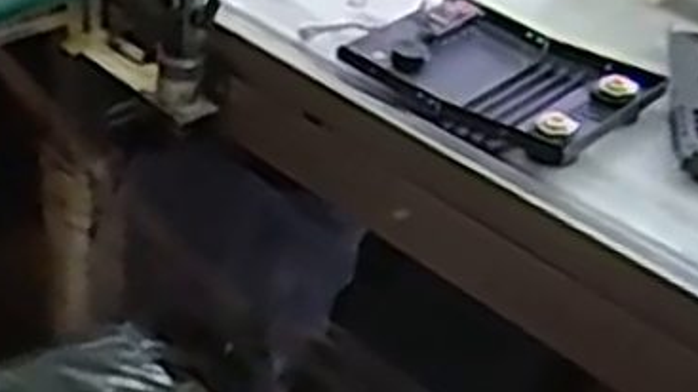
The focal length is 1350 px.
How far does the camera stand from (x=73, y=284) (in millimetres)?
1384

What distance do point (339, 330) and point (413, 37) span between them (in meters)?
0.74

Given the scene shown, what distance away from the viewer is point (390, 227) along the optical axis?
106.6 cm

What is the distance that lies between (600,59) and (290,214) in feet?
2.28

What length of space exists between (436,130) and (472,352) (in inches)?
27.49

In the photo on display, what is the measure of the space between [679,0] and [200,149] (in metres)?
0.68

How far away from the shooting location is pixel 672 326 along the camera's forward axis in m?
0.89

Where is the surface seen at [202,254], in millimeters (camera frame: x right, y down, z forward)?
(-193, 76, 1765)

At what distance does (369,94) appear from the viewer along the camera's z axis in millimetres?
1031

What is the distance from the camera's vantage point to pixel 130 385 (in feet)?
3.64

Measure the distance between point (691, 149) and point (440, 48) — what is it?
21.9 cm

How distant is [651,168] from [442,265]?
173mm

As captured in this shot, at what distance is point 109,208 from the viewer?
1.35 m

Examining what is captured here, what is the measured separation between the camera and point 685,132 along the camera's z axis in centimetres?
101.6

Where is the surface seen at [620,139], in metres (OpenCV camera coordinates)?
(0.202, -0.042, 1.023)

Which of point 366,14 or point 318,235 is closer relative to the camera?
point 366,14

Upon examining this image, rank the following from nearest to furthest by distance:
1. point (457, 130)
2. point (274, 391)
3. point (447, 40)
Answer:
1. point (457, 130)
2. point (447, 40)
3. point (274, 391)

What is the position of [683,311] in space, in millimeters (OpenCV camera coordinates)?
(211, 73, 874)

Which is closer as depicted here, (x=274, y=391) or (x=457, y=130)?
(x=457, y=130)

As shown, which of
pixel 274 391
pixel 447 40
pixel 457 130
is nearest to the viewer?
pixel 457 130

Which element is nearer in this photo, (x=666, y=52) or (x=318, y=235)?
(x=666, y=52)

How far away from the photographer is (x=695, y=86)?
1.07 m

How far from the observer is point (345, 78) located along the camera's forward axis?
3.442 feet
